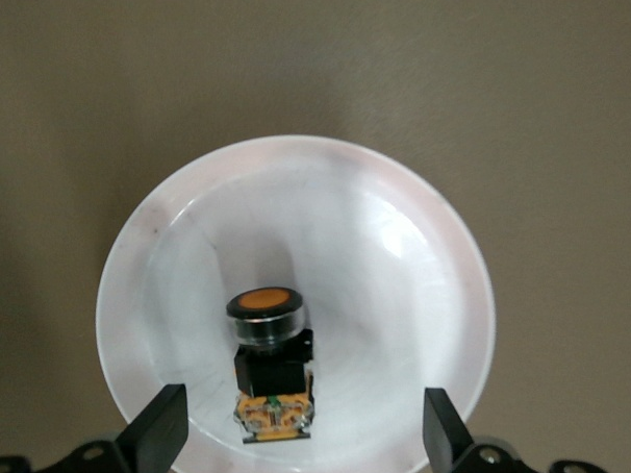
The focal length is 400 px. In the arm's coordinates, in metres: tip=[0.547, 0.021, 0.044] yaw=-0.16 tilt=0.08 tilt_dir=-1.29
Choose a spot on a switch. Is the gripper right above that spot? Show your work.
Switch: at (269, 358)
Where the gripper would land: (309, 381)
Error right in the image ≈ -0.018 m
Error up in the image ≈ 0.010 m
Image right, in the arm's axes = (cos(yaw), sin(yaw)) = (cos(-0.16), sin(-0.16)) = (0.987, -0.159)
Image up, in the arm's axes = (-sin(yaw), cos(yaw)) = (0.159, 0.987)
Move = error right · image right + error up · image up = -0.018 · (0.987, -0.159) + 0.010 · (0.159, 0.987) = (-0.016, 0.013) m
Target = tip + move = (0.547, 0.021) + (-0.016, 0.013) = (0.531, 0.034) m
Distance to move = √((-0.016)² + 0.013²) = 0.021 m
Lined up (within 0.02 m)? 0.021 ≥ 0.02, so no
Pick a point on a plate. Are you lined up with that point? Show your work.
Plate: at (417, 259)
Where the gripper would land: (309, 381)
Error right in the image ≈ 0.052 m
Error up in the image ≈ 0.049 m
Image right, in the arm's axes = (cos(yaw), sin(yaw)) = (cos(-0.16), sin(-0.16)) = (0.987, -0.159)
Image up, in the arm's axes = (-sin(yaw), cos(yaw)) = (0.159, 0.987)
Move = error right · image right + error up · image up = 0.052 · (0.987, -0.159) + 0.049 · (0.159, 0.987) = (0.059, 0.040) m
Target = tip + move = (0.547, 0.021) + (0.059, 0.040) = (0.606, 0.061) m
Distance to move = √(0.059² + 0.040²) = 0.071 m
Lined up (within 0.02 m)? 0.071 ≥ 0.02, so no
